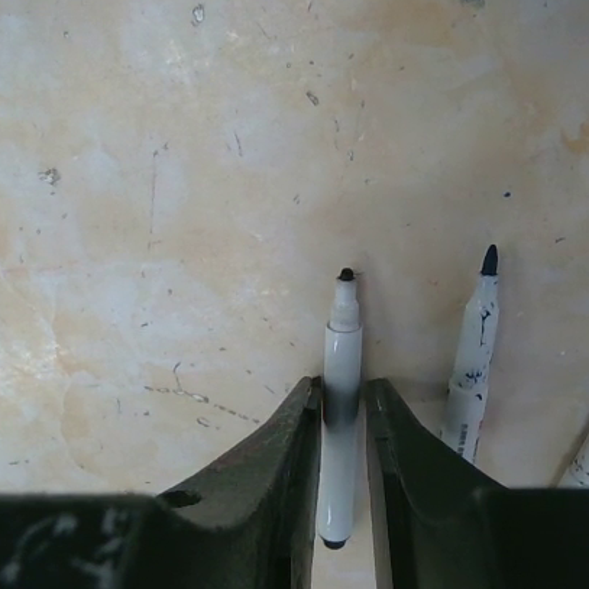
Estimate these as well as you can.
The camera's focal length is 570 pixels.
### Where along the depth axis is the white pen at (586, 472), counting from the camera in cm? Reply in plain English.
The white pen at (586, 472) sits 14.8 cm from the camera.

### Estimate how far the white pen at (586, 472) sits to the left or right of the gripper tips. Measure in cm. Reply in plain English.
The left/right displacement of the white pen at (586, 472) relative to the tool tip is 6.3 cm right.

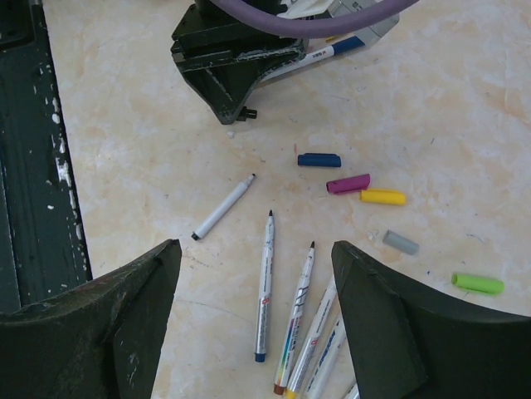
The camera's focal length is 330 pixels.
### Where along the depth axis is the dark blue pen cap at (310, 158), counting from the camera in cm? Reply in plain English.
The dark blue pen cap at (310, 158) sits 31.7 cm from the camera.

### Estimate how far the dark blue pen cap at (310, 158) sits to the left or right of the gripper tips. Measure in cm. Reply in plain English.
The left/right displacement of the dark blue pen cap at (310, 158) relative to the tool tip is 4.8 cm right.

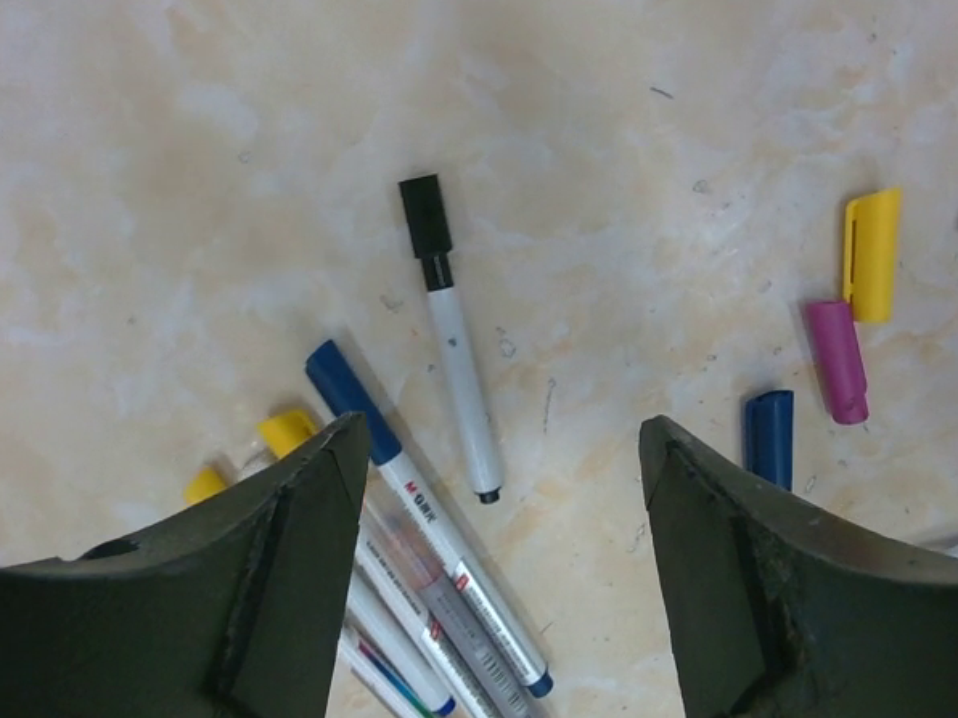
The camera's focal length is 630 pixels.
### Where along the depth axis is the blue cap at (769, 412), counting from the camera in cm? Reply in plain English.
The blue cap at (769, 412) sits 20.0 cm from the camera.

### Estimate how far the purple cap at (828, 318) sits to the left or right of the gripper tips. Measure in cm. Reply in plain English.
The left/right displacement of the purple cap at (828, 318) relative to the tool tip is 10.0 cm right.

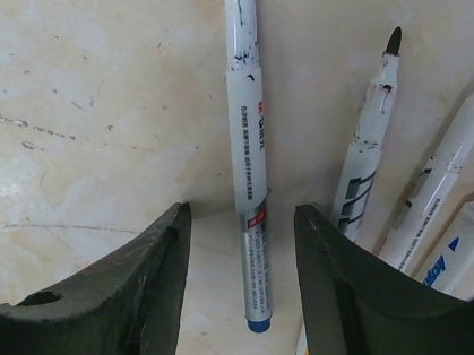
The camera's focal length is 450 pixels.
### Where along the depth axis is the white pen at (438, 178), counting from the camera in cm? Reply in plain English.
The white pen at (438, 178) sits 13.4 cm from the camera.

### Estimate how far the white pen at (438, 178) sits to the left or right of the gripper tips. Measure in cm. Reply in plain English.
The left/right displacement of the white pen at (438, 178) relative to the tool tip is 5.9 cm right.

